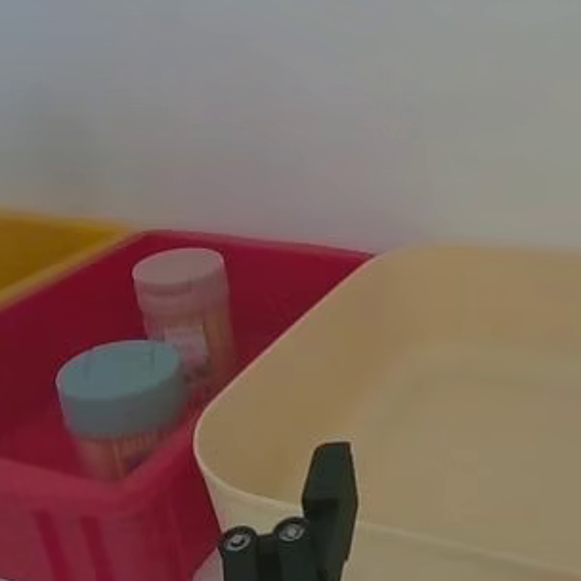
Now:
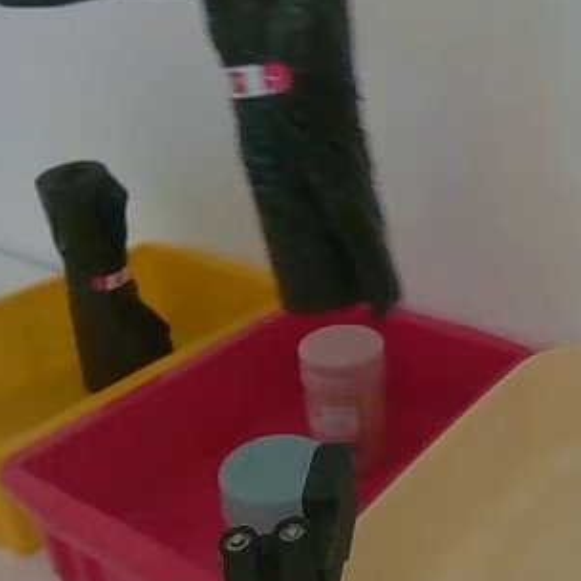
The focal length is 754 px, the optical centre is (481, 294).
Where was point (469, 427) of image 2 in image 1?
[319, 320]
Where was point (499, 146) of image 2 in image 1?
[321, 53]
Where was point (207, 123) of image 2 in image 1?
[0, 63]
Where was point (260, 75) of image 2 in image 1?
moved
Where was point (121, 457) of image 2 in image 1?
out of view
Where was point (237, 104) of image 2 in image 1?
moved
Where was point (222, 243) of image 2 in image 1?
[33, 197]
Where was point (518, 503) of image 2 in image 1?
[379, 401]
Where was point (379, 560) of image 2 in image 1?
[240, 445]
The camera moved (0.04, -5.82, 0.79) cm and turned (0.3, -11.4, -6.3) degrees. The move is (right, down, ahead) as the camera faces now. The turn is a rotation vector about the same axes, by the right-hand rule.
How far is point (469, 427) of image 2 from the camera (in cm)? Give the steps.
Same point in image 1: (319, 320)
Lens distortion: small
With the camera's turn undone = (319, 320) rotated by (-0.3, 11.4, 6.3) degrees = (469, 314)
Disparity in y = 314 - 427 = -113 px
Pixels from centre = 314 - 294 = 20 px
Depth = (focal length * move down - pixels from centre * move ahead) / disparity = (754 * (-5.82) - 20 * 0.79) / (-113) = (-4388.28 - 15.8) / (-113) = -4404.08 / (-113) = 39.0 cm
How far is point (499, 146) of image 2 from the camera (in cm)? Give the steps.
Same point in image 1: (321, 53)
Lens distortion: small
With the camera's turn undone = (321, 53) rotated by (-0.3, 11.4, 6.3) degrees = (500, 54)
Disparity in y = 54 - 146 = -92 px
Pixels from centre = 54 - 294 = -240 px
Depth = (focal length * move down - pixels from centre * move ahead) / disparity = (754 * (-5.82) - (-240) * 0.79) / (-92) = (-4388.28 - (-189.6)) / (-92) = -4198.68 / (-92) = 45.6 cm
